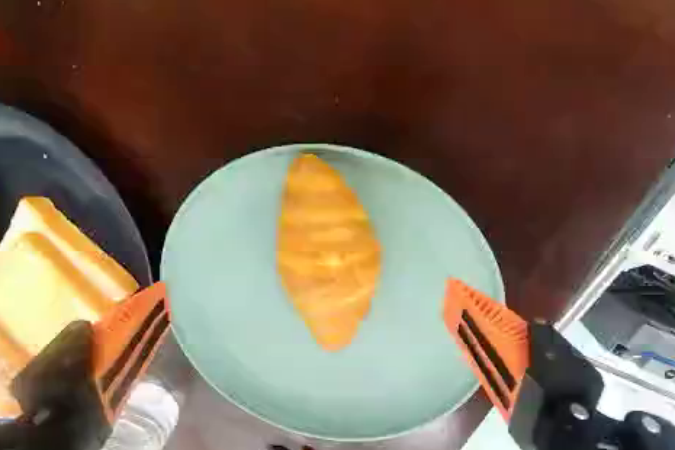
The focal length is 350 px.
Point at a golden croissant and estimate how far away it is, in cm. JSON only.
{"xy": [327, 241], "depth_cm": 20.1}
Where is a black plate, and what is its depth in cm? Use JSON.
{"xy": [23, 157], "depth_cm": 27.5}
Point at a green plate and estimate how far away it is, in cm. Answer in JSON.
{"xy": [401, 375], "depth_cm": 27.0}
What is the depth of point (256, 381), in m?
0.298
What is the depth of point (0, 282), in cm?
27.7
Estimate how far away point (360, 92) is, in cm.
21.3
